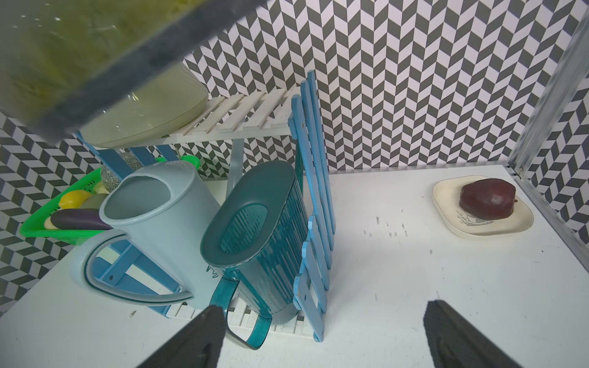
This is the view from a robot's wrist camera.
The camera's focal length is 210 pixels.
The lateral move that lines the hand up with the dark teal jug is 1.5 inches to the left.
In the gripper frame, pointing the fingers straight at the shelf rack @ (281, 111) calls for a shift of 1.0 inches to the left and 2.4 inches up.
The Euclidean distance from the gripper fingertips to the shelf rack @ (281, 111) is 6.8 inches.
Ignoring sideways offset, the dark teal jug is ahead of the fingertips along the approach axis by 4.4 inches.
